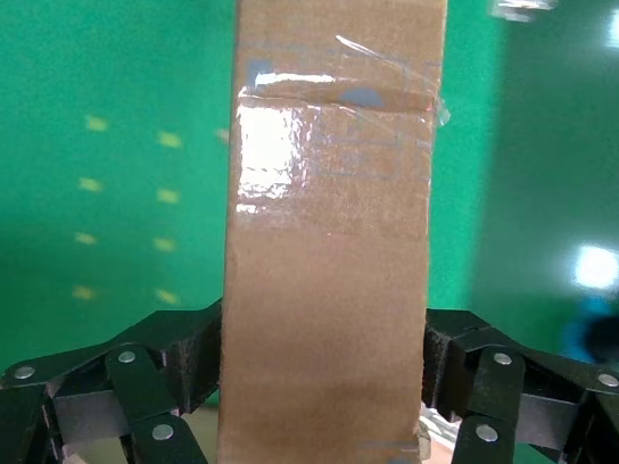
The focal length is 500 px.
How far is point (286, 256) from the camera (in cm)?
12.2
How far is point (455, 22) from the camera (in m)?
0.555
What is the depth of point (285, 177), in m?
0.119
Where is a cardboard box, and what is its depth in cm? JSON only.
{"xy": [349, 340], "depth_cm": 12.5}
